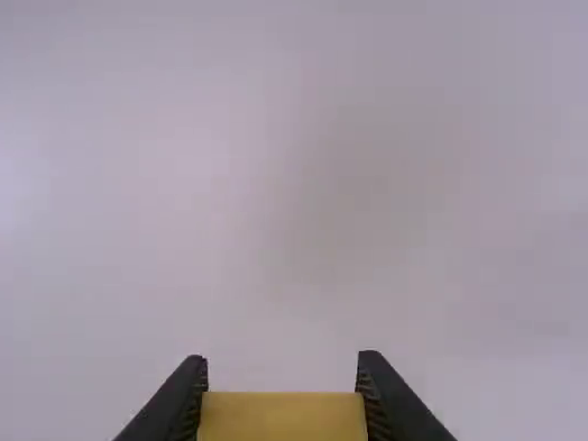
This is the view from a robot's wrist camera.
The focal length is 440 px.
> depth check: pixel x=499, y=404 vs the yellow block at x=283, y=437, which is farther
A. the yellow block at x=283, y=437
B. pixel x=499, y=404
B
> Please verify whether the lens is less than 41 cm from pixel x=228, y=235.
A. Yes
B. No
A
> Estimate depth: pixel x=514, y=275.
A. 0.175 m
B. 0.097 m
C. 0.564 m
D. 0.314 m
A
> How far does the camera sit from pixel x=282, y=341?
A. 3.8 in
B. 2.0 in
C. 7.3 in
C
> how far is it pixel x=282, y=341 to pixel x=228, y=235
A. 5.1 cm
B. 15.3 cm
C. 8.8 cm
A
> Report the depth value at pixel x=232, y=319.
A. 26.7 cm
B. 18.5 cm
B
